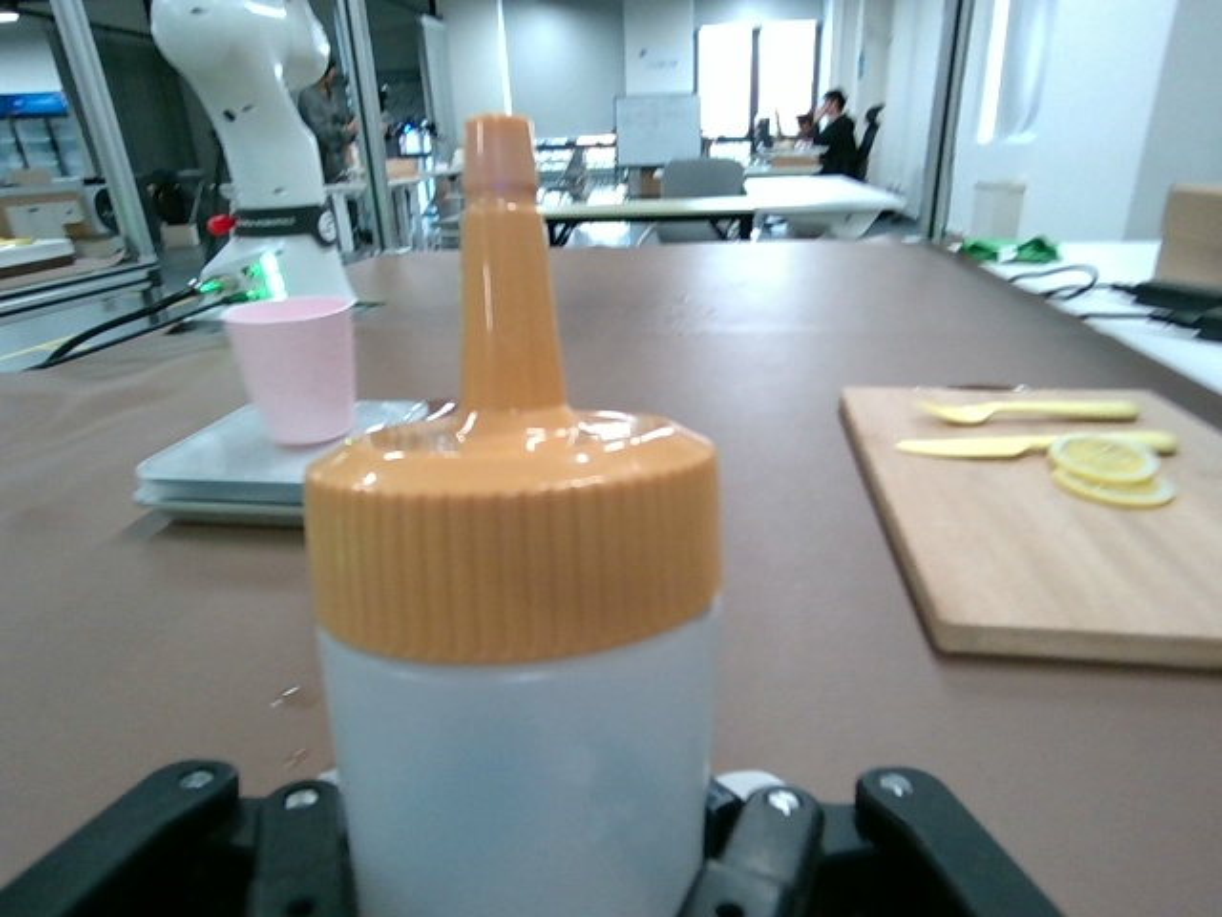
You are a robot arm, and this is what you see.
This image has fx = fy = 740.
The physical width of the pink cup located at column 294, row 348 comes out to 6.5cm.
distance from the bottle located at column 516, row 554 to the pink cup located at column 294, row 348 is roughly 41.6cm
